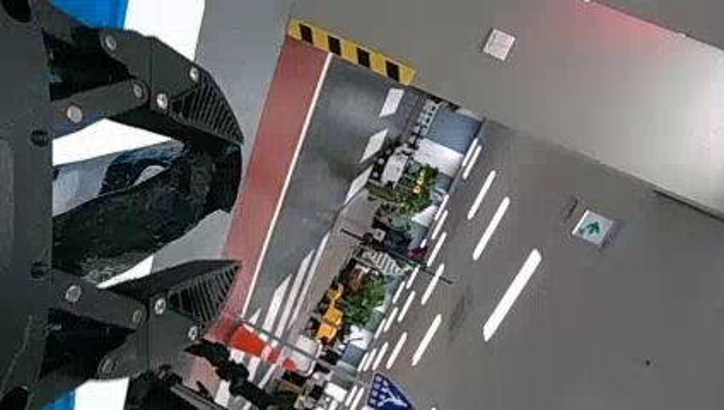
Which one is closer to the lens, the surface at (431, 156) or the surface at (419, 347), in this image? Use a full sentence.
In this photo, of the surface at (431, 156) and the surface at (419, 347), the one closer to the camera is the surface at (419, 347).
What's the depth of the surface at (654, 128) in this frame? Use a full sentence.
Measured from the camera, the surface at (654, 128) is 1.88 meters away.
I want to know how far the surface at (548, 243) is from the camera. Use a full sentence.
The camera is separated from the surface at (548, 243) by 4.08 meters.
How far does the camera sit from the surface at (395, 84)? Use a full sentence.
The camera is separated from the surface at (395, 84) by 6.96 meters.
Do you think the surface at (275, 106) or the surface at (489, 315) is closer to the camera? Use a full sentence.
Comparing how far the surface at (275, 106) and the surface at (489, 315) are from the camera, the nearer is the surface at (275, 106).
